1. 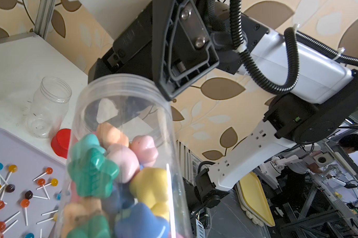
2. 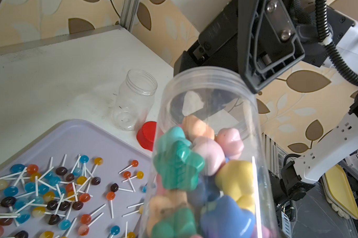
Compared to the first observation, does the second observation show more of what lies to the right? No
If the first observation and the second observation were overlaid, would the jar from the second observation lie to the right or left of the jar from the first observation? Right
